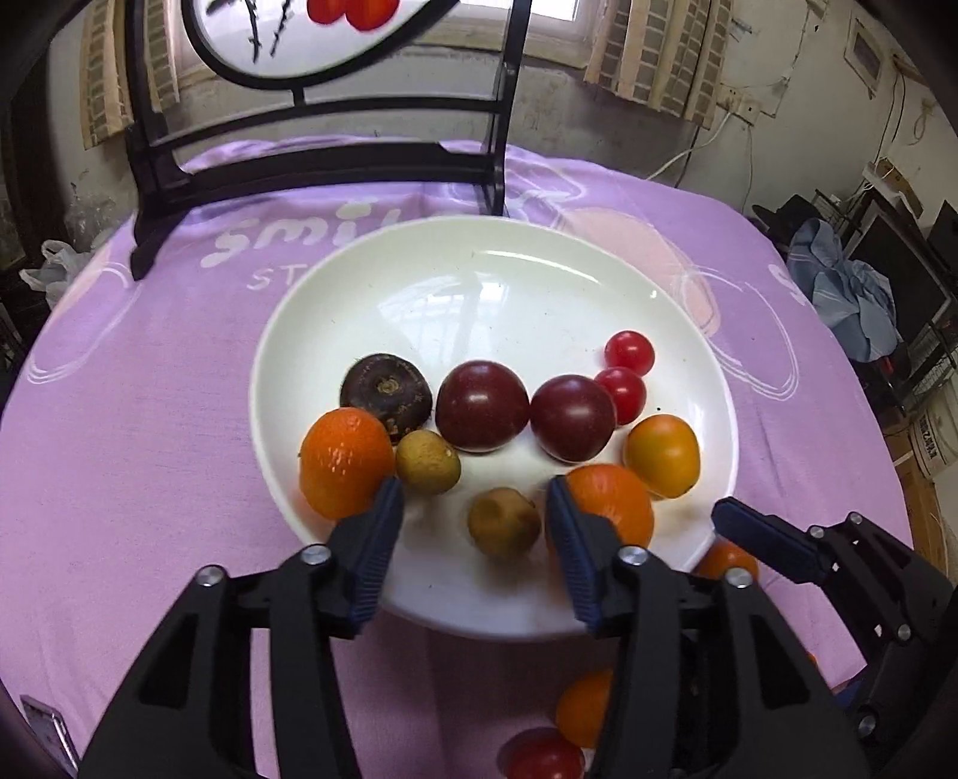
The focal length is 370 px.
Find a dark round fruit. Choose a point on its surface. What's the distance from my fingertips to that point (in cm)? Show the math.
Where the fingertips would meet: at (472, 491), depth ≈ 13.1 cm
Dark round fruit: at (387, 392), depth ≈ 15.6 cm
Forward = object depth − fingertip depth = 15.6 − 13.1 = 2.5 cm
Right of the fingertips ≈ -3.7 cm
Down from the fingertips ≈ -3.6 cm
Distance = √(forward² + right² + down²) = √(2.5² + (-3.7)² + (-3.6)²) = 5.7 cm
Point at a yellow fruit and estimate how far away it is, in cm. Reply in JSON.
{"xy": [663, 455], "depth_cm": 14.4}
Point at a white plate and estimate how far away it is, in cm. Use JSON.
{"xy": [539, 281], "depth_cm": 24.1}
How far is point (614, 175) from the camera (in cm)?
37.4
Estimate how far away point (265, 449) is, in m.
0.128
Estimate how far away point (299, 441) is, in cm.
14.9
